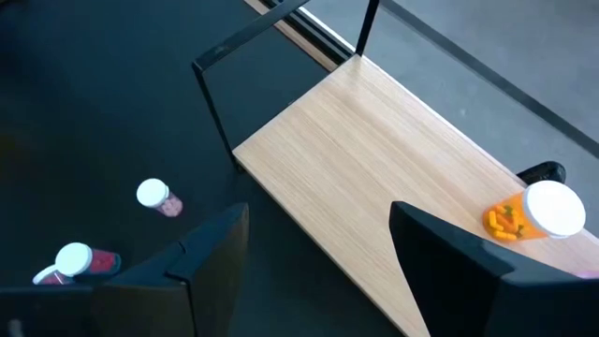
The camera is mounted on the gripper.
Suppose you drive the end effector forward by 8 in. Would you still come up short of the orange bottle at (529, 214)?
No.
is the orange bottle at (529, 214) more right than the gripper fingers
Yes.
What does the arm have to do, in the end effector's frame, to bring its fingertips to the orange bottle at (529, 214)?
Right by 6.8 in, down by 2.5 in, forward by 4.6 in.
